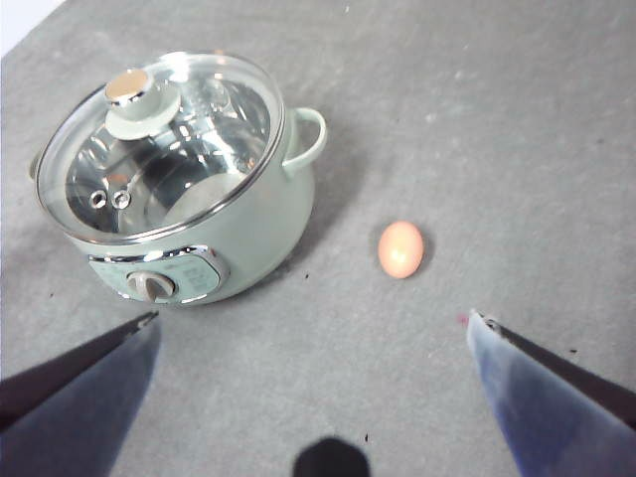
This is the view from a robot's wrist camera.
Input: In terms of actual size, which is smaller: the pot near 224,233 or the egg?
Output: The egg.
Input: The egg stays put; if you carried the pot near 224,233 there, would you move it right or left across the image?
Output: Right.
